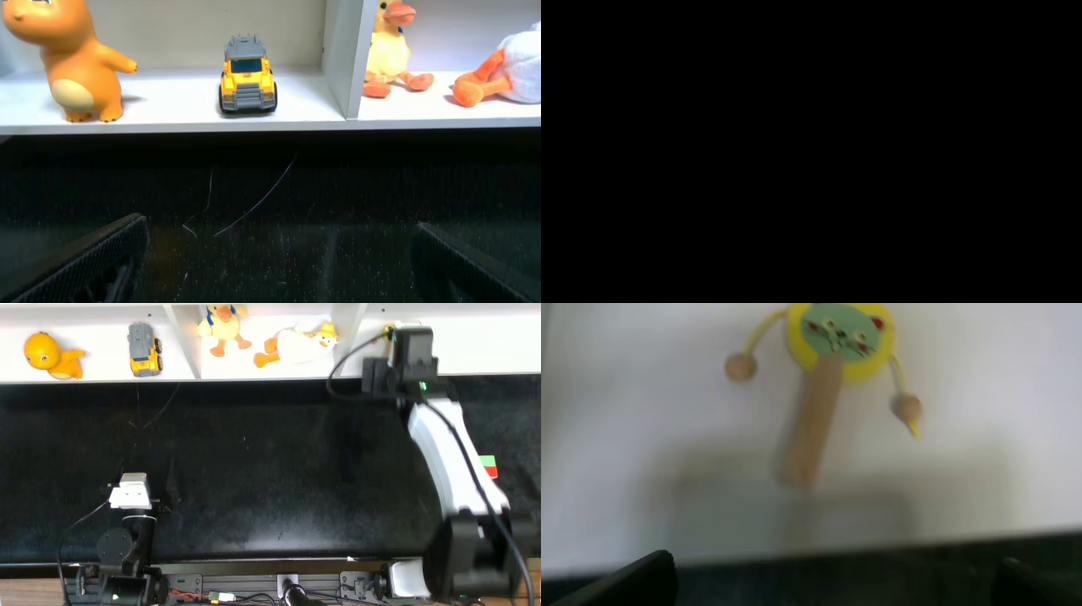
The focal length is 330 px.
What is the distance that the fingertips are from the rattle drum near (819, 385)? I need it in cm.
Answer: Approximately 7.5 cm.
